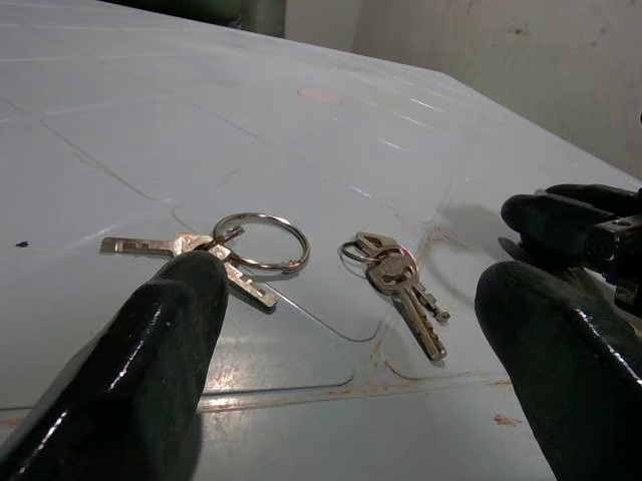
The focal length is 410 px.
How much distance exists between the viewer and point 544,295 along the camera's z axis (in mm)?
78

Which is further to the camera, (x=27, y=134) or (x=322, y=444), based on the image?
(x=27, y=134)

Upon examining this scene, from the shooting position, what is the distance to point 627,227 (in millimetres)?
178

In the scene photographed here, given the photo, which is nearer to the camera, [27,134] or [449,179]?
[27,134]

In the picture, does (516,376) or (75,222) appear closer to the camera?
(516,376)

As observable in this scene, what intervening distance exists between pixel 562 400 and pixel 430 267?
130 mm

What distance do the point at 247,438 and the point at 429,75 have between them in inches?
32.76

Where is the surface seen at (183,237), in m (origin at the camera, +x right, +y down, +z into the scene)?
(-0.059, 0.001, 0.165)

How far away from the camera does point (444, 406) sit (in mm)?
130

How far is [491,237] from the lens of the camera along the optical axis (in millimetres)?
245

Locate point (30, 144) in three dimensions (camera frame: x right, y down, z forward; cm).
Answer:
(-15.2, -4.6, 20.5)

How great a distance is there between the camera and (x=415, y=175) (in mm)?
306

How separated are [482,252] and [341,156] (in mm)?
125

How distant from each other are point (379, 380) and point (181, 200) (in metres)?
0.124

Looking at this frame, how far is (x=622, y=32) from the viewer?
816 millimetres

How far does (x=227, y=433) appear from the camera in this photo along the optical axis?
0.103m

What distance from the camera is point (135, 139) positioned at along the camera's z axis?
9.46 inches
